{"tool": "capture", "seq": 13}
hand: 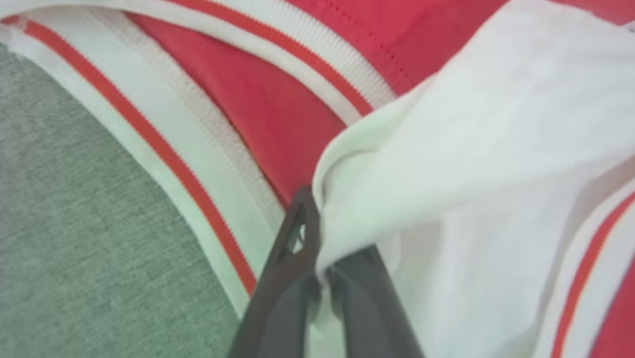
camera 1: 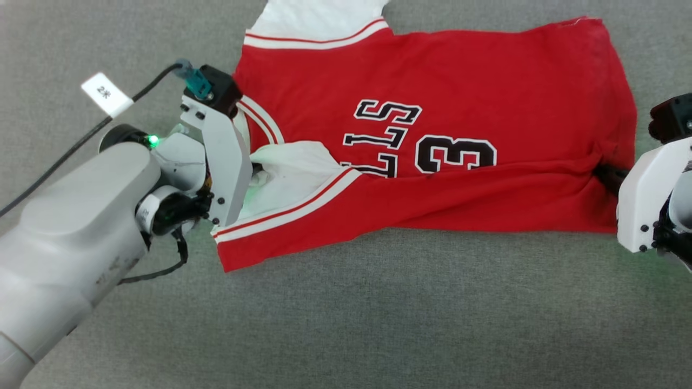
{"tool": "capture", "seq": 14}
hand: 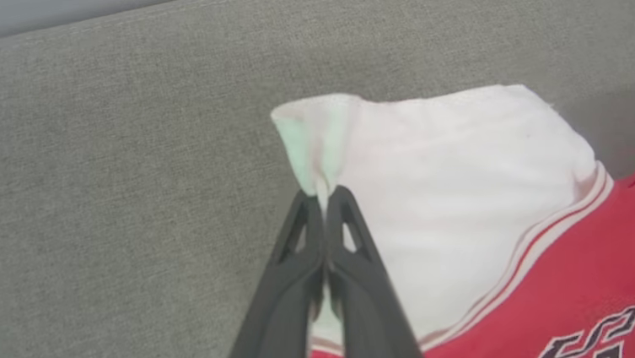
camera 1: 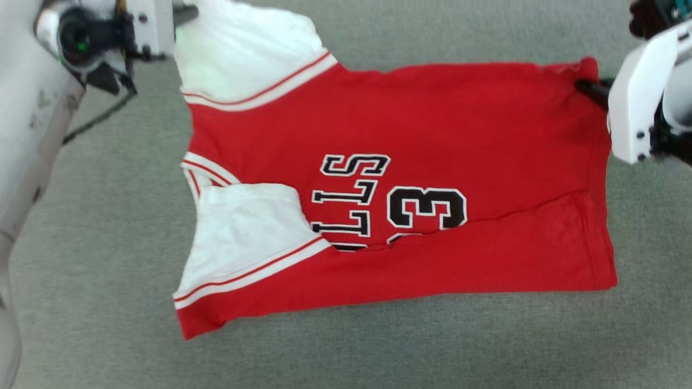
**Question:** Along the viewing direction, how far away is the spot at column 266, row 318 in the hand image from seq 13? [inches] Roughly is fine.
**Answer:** 3 inches

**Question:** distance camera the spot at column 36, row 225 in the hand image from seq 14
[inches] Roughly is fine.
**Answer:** 9 inches

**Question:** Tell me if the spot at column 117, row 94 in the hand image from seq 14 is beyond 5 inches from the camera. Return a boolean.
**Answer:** true

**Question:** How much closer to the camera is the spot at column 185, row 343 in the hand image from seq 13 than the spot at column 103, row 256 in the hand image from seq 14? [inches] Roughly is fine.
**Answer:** 4 inches

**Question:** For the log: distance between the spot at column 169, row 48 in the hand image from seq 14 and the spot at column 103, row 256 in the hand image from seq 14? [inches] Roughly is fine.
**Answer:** 5 inches

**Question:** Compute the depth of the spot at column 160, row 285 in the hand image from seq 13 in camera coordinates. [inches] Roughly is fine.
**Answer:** 5 inches

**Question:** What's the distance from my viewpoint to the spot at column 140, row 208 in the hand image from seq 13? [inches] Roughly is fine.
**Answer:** 5 inches

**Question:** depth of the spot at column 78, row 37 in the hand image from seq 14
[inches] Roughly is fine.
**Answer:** 10 inches

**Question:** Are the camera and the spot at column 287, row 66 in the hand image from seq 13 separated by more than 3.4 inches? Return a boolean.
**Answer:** true

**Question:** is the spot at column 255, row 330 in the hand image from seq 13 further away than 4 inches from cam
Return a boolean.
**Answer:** false

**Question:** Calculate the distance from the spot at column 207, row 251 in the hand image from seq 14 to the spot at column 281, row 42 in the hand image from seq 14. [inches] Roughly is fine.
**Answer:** 6 inches

